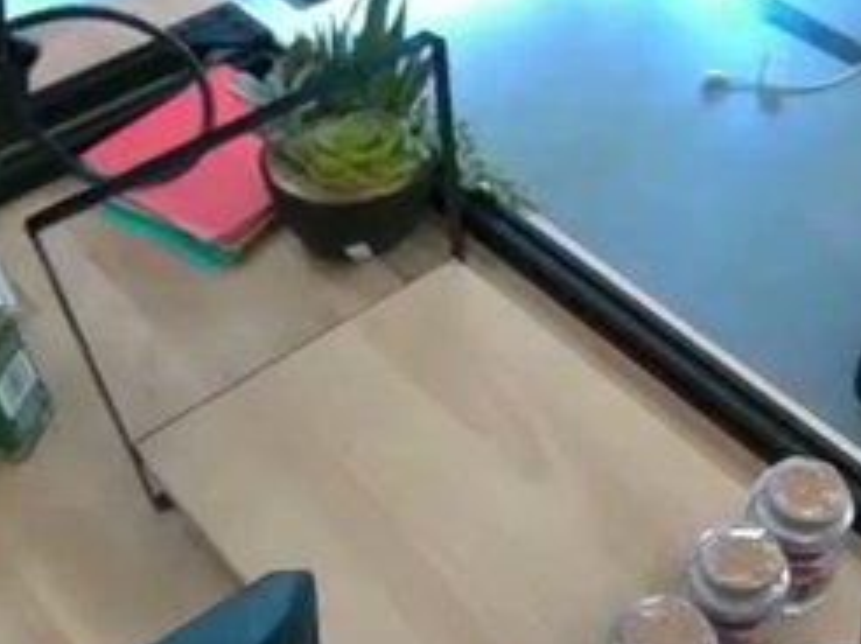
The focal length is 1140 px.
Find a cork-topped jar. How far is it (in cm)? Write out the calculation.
Location: (736, 561)
Endpoints: (694, 602), (782, 602)
Span in the image = 782 − 694 = 88 px
Actual span ≈ 3.2 cm
Depth = focal length × actual span ÷ span in the image = 1140 × 3.2 ÷ 88 = 41.5 cm
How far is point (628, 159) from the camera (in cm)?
202.9
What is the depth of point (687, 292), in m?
1.797
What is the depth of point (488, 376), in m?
0.563
